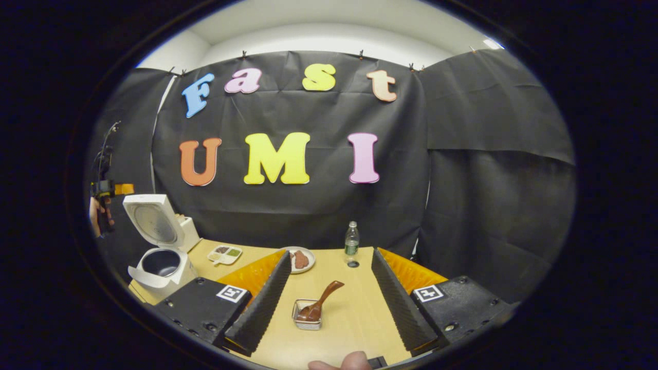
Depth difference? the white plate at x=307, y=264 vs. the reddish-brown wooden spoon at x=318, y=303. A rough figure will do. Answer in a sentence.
Relative to the reddish-brown wooden spoon at x=318, y=303, the white plate at x=307, y=264 is further back by 12 in.
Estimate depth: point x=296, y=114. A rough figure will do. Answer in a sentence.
The range from the camera to point x=296, y=114 is 33 in.
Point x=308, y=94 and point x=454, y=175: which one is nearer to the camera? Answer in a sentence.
For point x=308, y=94 versus point x=454, y=175, closer to the camera is point x=454, y=175.
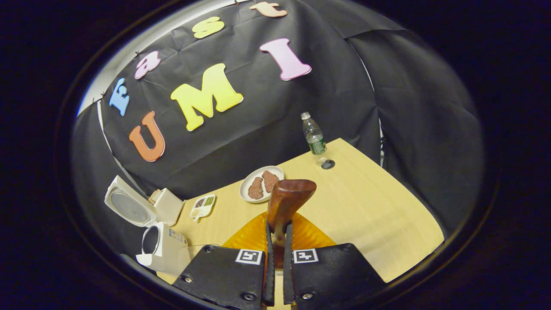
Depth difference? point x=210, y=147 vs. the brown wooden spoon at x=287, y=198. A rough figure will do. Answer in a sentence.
Relative to the brown wooden spoon at x=287, y=198, point x=210, y=147 is further back by 23 in.
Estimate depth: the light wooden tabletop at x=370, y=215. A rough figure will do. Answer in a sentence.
The range from the camera to the light wooden tabletop at x=370, y=215 is 10 in.
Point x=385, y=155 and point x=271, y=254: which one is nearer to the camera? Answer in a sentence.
For point x=385, y=155 versus point x=271, y=254, closer to the camera is point x=271, y=254.
